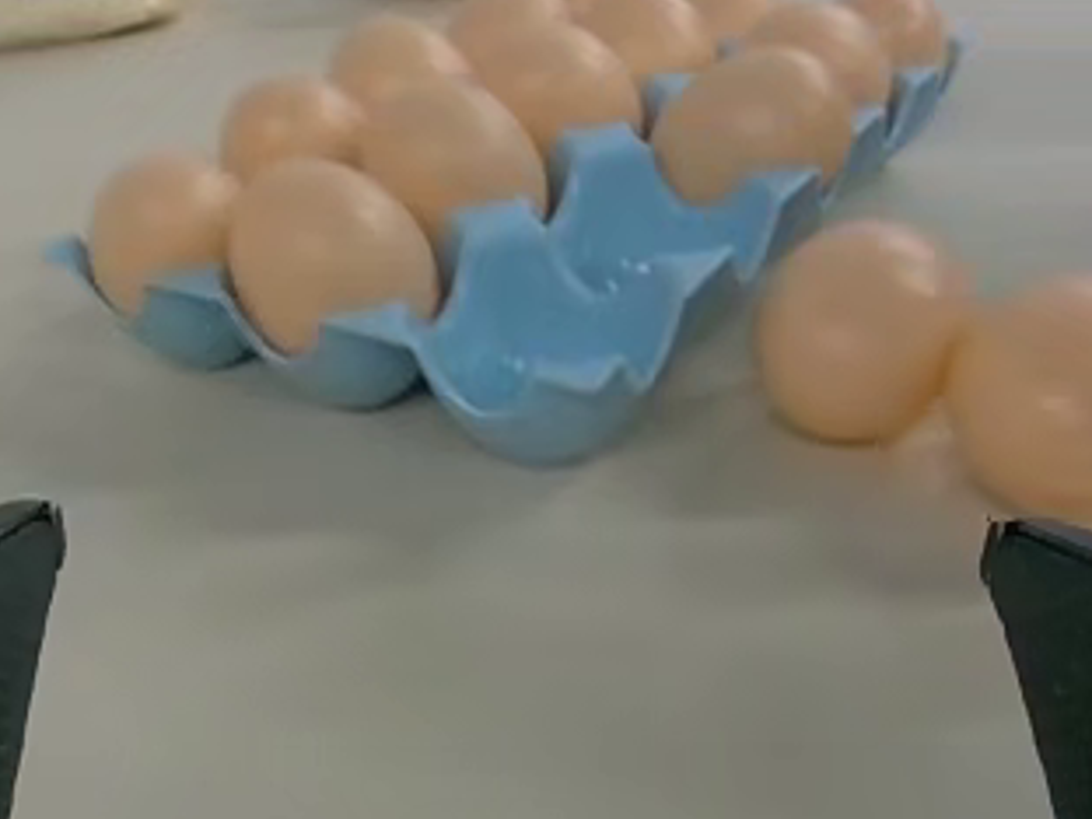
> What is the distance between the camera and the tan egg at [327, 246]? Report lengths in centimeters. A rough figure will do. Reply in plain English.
From the lens, the tan egg at [327, 246] is about 27 cm away.
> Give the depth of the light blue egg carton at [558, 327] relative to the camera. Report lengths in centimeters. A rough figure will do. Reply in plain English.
The depth of the light blue egg carton at [558, 327] is 27 cm.
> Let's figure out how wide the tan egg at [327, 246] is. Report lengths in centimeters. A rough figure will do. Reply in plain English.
From the image, the width of the tan egg at [327, 246] is estimated at 4 cm.
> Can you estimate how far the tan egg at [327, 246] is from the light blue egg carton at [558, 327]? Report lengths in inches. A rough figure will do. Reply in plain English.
From the light blue egg carton at [558, 327] to the tan egg at [327, 246] it is 2 in.
